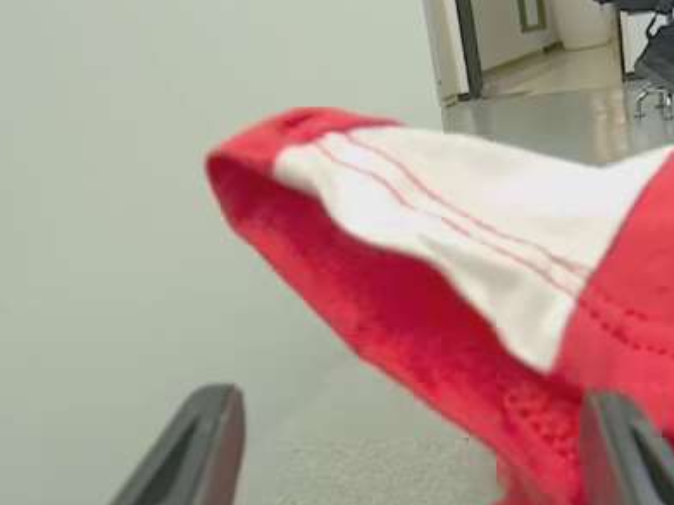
Is it more than 25 in from the camera to the spot at (255, 24)?
1) Yes
2) No
Answer: 1
What is the Euclidean distance between the spot at (611, 0) and the spot at (600, 436)?
1) 126.5 in
2) 62.4 in
3) 30.8 in
4) 256.2 in
Answer: 1
Estimate depth: the spot at (555, 78).
1) 87.6 in
2) 21.4 in
3) 177.3 in
4) 43.3 in
Answer: 3
